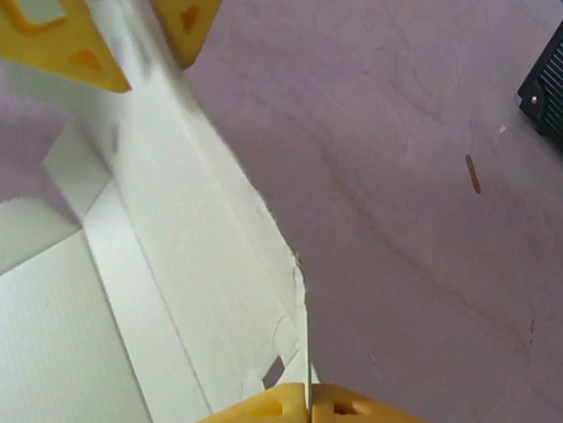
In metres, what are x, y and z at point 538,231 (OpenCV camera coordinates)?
(0.195, 0.015, 0.369)

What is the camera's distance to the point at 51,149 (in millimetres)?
343

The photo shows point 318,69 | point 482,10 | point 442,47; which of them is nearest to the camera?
point 318,69

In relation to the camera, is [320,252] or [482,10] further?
[482,10]

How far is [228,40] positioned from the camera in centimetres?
46.1

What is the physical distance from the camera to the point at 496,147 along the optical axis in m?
0.418

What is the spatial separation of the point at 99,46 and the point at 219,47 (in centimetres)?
35.4

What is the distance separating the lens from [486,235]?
0.362 metres

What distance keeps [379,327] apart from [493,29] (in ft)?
1.238

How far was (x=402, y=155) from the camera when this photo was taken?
1.313ft

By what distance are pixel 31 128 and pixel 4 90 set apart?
0.158 feet

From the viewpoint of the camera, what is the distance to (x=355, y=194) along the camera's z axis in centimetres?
37.2

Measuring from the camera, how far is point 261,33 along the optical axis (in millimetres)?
473

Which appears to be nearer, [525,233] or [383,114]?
[525,233]

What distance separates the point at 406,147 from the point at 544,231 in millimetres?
124

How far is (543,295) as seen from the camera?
0.337m

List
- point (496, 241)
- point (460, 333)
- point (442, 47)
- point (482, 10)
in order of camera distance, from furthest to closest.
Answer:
point (482, 10), point (442, 47), point (496, 241), point (460, 333)

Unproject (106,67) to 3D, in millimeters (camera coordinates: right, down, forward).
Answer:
(-42, -34, 122)

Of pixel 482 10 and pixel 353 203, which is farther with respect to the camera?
pixel 482 10

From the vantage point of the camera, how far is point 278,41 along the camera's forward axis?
0.469m

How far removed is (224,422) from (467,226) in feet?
1.068

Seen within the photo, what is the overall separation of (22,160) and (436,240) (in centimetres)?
29.9

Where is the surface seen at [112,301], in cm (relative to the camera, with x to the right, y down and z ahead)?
(-9.4, 5.1, 28.1)
